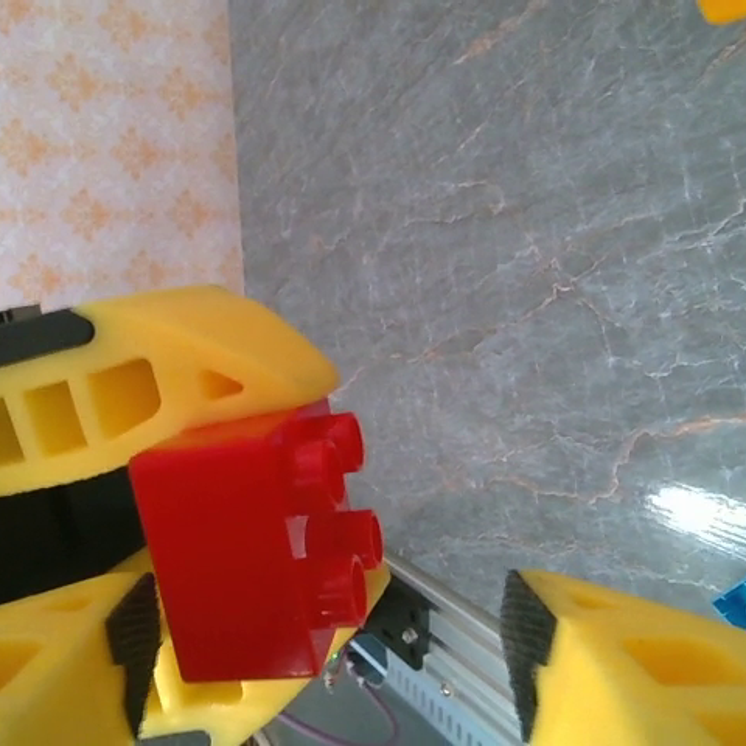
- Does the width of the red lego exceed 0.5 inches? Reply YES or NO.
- YES
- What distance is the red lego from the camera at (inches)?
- approximately 3.0 inches
